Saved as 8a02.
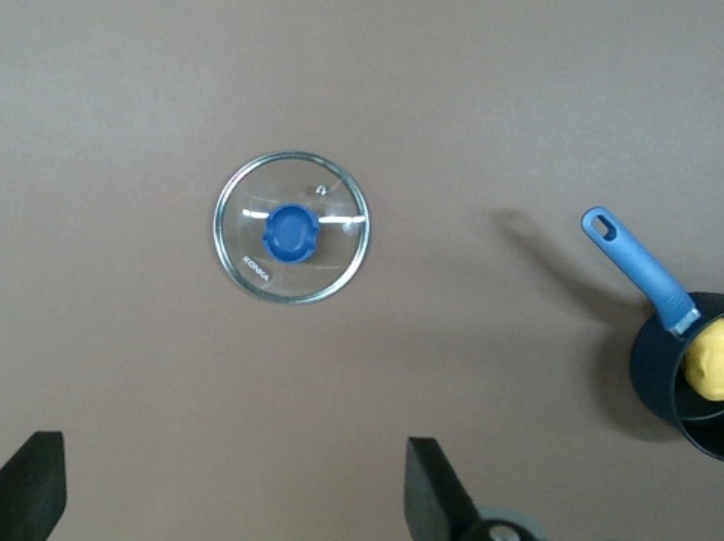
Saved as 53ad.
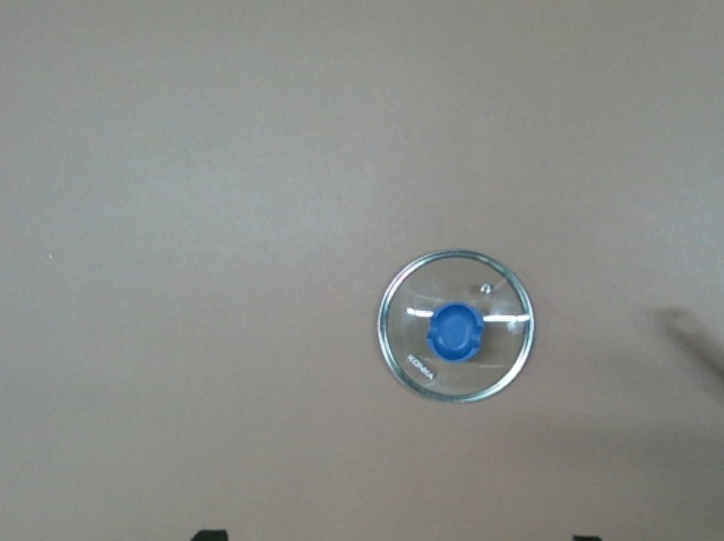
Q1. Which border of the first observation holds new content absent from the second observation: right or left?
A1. Right

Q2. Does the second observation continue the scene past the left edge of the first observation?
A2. Yes

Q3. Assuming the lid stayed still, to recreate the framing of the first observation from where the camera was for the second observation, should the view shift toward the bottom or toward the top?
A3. Toward the bottom

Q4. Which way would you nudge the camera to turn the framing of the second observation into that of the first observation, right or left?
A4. Right

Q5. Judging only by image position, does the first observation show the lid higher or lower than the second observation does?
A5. Higher

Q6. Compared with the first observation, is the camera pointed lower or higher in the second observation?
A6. Higher

